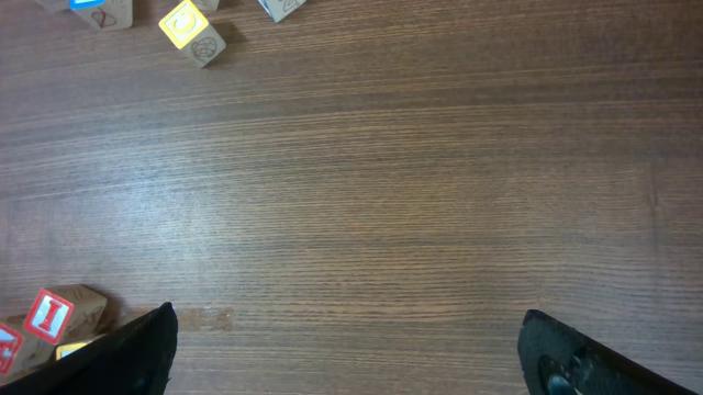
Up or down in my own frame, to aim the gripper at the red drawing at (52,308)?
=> down
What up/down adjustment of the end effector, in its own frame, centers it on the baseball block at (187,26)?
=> 7.7 cm up
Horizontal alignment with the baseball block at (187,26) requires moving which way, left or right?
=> left
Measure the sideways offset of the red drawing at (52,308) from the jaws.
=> 20.3 cm left
